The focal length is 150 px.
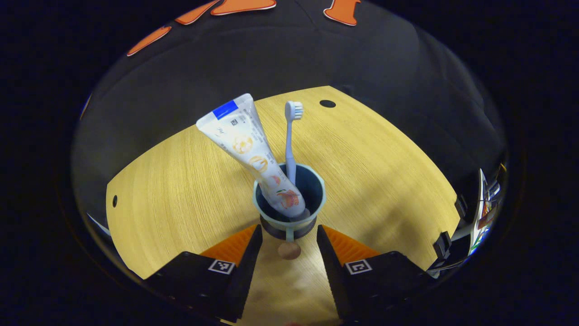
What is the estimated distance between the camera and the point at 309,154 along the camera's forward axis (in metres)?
0.29

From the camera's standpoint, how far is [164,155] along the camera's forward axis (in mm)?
271

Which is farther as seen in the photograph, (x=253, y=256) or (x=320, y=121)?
(x=320, y=121)

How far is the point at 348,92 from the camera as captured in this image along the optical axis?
557mm

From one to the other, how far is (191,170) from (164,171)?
0.08 m

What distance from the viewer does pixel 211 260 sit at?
0.06 meters

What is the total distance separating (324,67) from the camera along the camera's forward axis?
41.9 centimetres

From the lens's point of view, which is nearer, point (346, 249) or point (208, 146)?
point (346, 249)

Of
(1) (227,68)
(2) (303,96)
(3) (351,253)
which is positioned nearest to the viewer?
(3) (351,253)

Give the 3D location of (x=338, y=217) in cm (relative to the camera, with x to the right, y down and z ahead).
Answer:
(8.0, 9.5, 21.1)

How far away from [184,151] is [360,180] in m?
0.39

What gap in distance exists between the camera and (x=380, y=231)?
19.0 centimetres

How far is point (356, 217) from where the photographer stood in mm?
208

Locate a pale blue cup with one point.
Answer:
[311, 187]

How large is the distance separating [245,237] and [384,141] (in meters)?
0.39

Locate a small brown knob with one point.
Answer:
(290, 250)

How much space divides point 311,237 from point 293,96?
0.45 m

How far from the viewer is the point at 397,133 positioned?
0.34 meters

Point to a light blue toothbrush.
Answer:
(291, 165)

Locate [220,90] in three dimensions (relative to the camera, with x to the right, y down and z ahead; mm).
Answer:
(-192, -240, 324)

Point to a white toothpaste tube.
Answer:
[246,145]

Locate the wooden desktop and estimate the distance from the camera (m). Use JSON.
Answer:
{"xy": [384, 172], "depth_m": 0.260}
